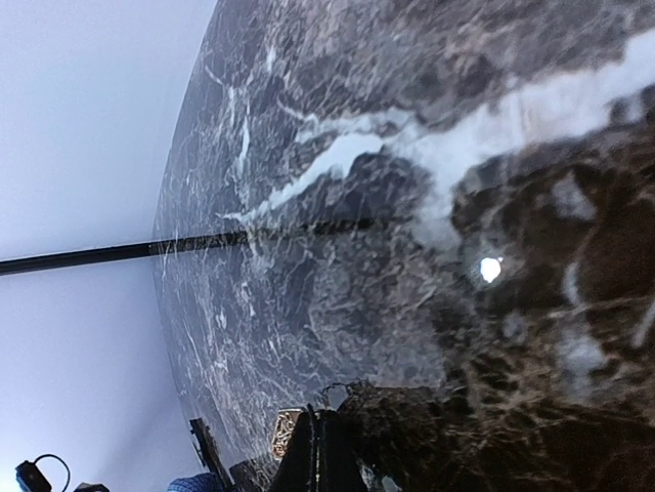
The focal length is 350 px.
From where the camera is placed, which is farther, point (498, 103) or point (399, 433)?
point (399, 433)

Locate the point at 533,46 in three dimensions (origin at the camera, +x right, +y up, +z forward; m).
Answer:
(0.030, 0.028, 0.037)

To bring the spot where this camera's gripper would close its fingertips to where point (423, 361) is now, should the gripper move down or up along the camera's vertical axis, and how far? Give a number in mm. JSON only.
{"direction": "up", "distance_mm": 30}

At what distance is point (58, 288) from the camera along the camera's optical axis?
67.4cm

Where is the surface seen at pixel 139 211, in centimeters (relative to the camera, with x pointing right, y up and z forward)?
(-29.1, 5.7, 51.9)

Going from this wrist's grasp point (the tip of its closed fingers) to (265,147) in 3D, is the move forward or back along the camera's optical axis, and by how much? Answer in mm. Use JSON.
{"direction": "forward", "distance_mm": 23}

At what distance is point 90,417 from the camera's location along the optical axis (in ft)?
2.104

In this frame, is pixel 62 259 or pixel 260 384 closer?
pixel 260 384

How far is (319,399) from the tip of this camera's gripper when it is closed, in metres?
0.011

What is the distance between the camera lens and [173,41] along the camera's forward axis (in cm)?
18.6

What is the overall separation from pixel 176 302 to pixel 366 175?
38.5 centimetres

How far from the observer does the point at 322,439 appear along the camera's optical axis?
76mm

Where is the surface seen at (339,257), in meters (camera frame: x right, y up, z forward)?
(0.005, -0.003, 0.085)

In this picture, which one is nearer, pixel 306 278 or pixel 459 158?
pixel 459 158

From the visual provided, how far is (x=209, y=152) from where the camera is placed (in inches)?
7.25

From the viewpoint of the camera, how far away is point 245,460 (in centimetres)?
21.9

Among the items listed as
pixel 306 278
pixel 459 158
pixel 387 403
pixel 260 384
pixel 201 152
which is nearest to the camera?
pixel 459 158

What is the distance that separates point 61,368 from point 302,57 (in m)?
0.879

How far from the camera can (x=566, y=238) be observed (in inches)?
1.50

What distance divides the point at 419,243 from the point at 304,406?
80 mm

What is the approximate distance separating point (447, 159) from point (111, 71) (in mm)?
245

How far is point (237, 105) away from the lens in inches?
5.37

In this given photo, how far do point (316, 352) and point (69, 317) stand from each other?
2.724ft

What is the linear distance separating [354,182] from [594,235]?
0.169 ft

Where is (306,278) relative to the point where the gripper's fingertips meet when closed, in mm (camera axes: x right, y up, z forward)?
(-4, 43, 8)

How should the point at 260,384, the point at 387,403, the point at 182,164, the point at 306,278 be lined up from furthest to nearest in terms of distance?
1. the point at 182,164
2. the point at 260,384
3. the point at 306,278
4. the point at 387,403

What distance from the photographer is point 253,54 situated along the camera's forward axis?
0.119 metres
